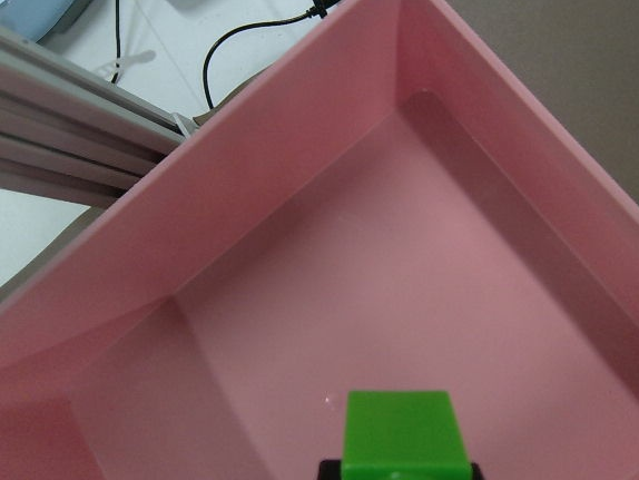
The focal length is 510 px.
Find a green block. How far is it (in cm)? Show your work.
Position in the image: (402, 436)
Edges: (345, 435), (460, 435)
Span in the image = 460 - 345 = 115 px
Actual span ≈ 2.8 cm
Distance from the camera = focal length · actual span / span in the image = 510 · 2.8 / 115 = 12.4 cm
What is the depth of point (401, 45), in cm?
24.8
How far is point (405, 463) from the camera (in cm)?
11.6
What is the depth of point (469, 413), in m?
0.268
